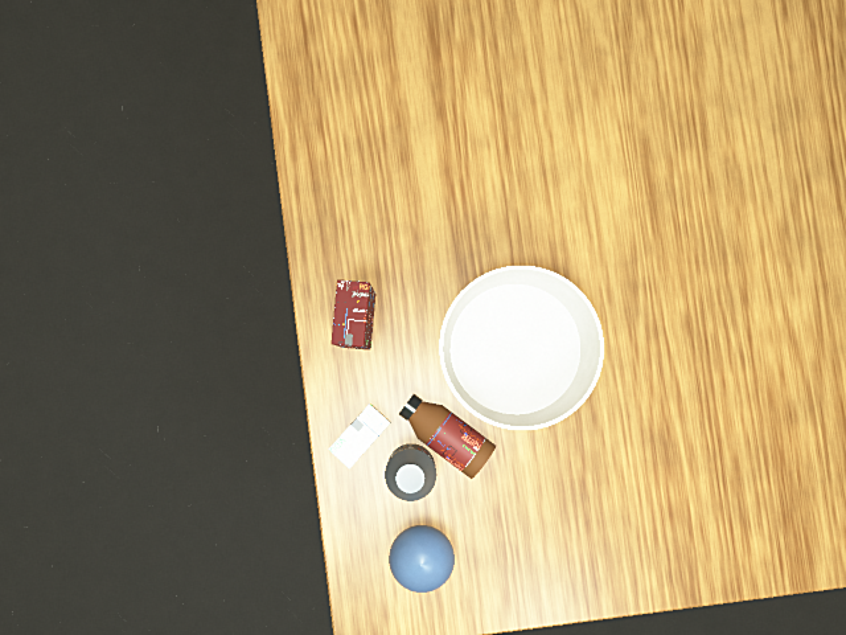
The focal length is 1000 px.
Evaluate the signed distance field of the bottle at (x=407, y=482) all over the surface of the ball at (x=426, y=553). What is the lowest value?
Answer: 33 mm
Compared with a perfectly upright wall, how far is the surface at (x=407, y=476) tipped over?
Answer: 90°
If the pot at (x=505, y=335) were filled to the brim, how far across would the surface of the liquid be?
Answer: 173 mm
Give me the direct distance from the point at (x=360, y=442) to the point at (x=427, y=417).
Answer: 87 mm
